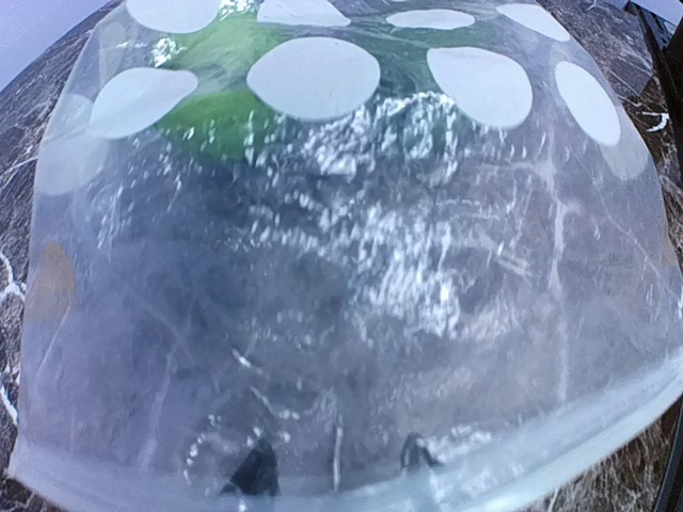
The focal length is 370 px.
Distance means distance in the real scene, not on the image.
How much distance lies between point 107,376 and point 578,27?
48.4 centimetres

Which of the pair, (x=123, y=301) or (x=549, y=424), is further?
(x=123, y=301)

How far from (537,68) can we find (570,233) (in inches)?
6.02

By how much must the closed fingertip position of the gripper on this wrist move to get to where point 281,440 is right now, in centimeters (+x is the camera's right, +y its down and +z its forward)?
(-2.3, 1.8, 3.9)

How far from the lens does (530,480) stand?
0.11 m

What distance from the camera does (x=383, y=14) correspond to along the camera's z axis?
259 millimetres

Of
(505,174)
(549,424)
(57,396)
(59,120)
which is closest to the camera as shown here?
(549,424)

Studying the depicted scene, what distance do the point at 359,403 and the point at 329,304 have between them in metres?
0.04

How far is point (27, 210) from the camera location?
0.644 feet

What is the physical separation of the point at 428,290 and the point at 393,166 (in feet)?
0.23

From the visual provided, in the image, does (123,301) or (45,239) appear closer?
(123,301)

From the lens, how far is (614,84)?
0.22m

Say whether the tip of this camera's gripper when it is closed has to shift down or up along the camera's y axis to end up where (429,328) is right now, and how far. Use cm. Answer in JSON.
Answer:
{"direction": "up", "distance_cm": 2.4}

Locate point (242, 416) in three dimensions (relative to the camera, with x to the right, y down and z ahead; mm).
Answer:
(-37, 65, 138)

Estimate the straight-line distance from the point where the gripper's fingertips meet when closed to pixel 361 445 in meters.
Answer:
0.04

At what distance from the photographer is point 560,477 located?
0.11m

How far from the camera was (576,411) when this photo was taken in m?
0.12

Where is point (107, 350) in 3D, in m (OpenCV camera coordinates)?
(-0.110, 0.046, 0.152)

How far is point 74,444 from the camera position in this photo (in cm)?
12.9

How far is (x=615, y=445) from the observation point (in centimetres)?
11.2

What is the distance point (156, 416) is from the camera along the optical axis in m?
0.14

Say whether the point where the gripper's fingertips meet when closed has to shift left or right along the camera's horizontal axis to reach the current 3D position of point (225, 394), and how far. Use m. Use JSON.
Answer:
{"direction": "left", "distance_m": 0.047}

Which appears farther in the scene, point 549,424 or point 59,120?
point 59,120

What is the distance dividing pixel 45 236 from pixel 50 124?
133 mm

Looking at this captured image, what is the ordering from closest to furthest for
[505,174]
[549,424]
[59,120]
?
[549,424] → [505,174] → [59,120]

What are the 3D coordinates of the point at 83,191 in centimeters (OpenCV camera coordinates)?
(-16.5, -4.4, 20.2)

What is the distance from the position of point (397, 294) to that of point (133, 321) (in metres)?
0.13
